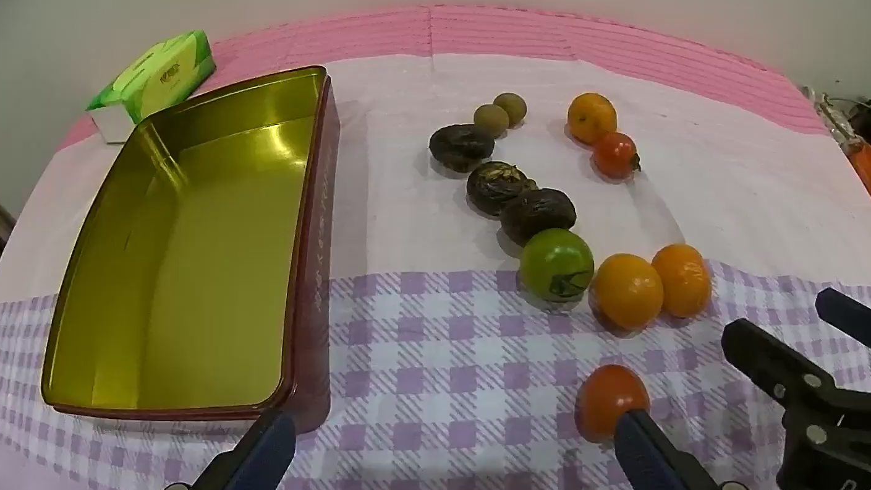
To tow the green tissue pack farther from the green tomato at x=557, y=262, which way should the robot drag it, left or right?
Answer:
left
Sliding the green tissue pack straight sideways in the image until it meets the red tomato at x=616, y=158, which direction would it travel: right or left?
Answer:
right
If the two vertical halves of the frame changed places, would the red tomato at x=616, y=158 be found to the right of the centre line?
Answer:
no
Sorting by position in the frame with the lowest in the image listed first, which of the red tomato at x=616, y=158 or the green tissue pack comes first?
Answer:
the red tomato
